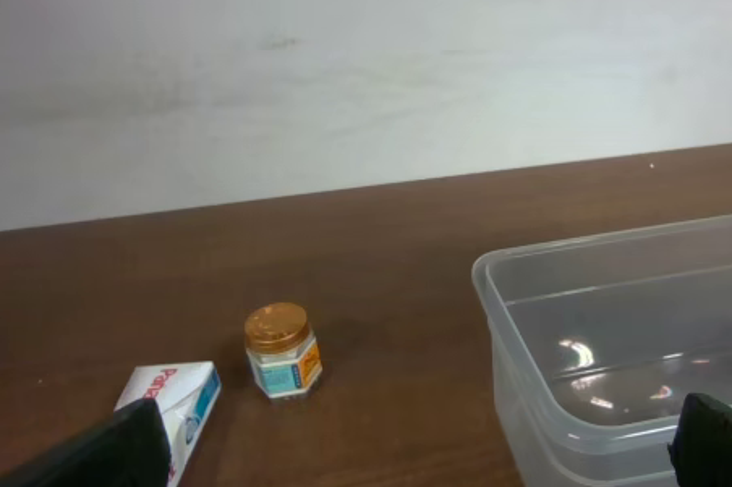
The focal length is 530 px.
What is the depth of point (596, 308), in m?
0.312
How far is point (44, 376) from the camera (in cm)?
36.9
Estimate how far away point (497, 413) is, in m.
0.312
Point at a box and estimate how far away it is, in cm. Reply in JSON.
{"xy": [645, 316], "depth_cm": 32.2}
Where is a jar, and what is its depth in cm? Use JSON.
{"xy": [282, 348], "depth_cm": 31.7}
